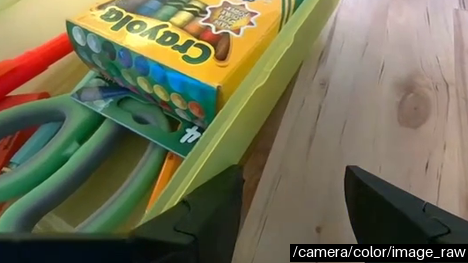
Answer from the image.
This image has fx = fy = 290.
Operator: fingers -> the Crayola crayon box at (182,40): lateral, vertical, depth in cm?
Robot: 4.6cm left, 5.0cm up and 2.3cm forward
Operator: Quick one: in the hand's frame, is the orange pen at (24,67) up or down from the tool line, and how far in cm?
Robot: 3.7cm up
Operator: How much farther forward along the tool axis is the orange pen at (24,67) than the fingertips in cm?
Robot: About 4.4cm
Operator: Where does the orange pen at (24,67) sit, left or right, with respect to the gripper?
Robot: Left
